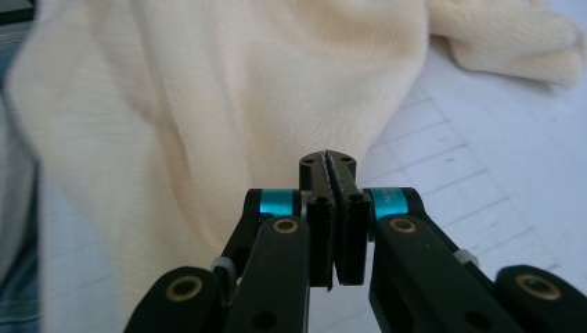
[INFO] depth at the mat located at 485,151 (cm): 18.7
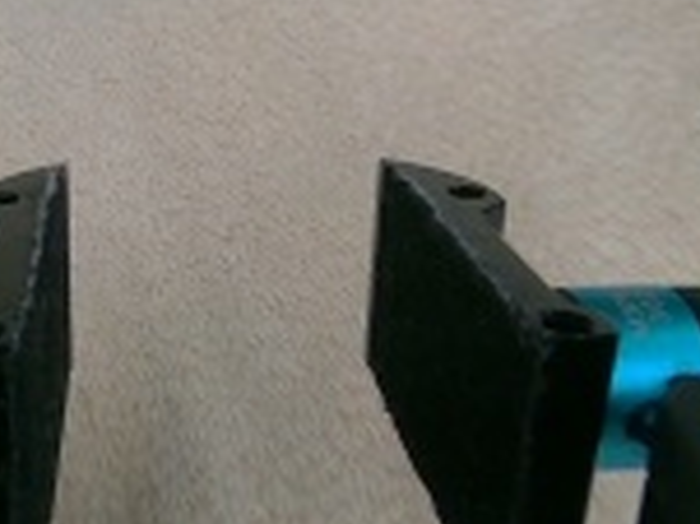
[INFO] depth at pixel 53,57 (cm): 16.8
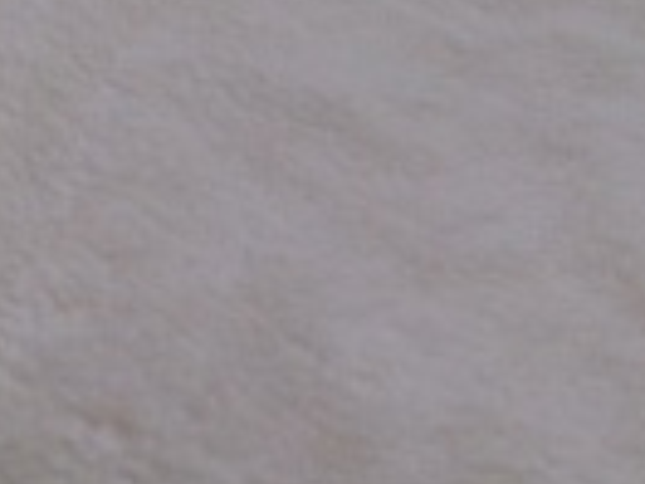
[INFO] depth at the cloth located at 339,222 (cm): 20.5
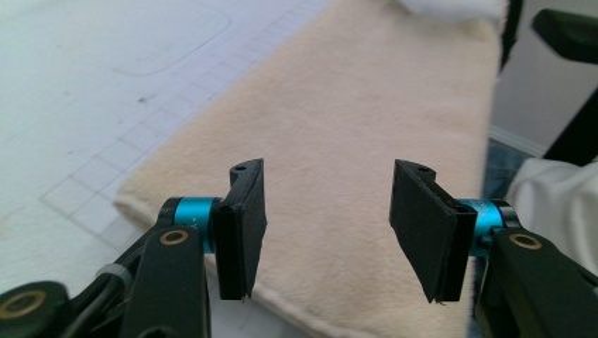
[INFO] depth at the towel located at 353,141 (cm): 23.8
